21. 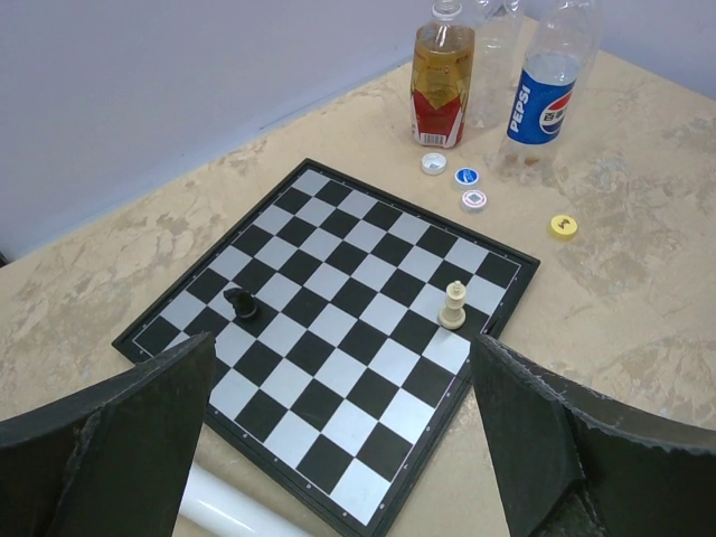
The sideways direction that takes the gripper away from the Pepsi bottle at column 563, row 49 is left.
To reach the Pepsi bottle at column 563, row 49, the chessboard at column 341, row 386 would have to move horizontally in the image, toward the right.
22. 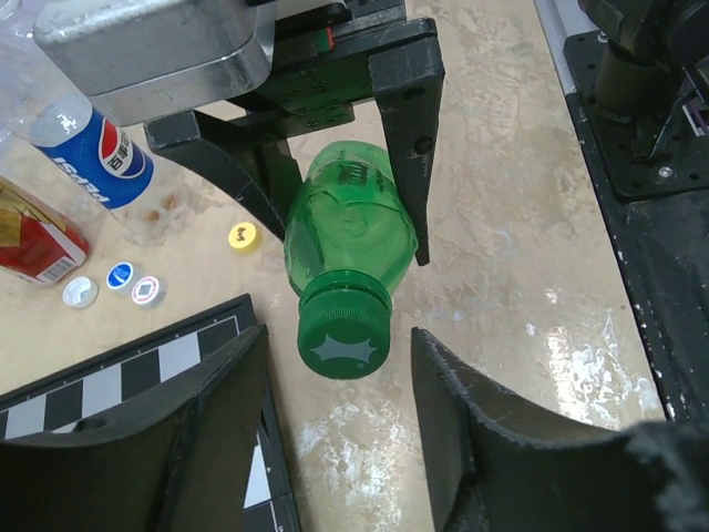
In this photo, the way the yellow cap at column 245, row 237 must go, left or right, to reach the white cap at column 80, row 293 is left.
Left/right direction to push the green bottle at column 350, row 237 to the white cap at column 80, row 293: left.
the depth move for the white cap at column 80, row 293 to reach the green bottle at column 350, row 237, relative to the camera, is closer
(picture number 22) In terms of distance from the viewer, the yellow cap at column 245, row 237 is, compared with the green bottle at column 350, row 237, farther.
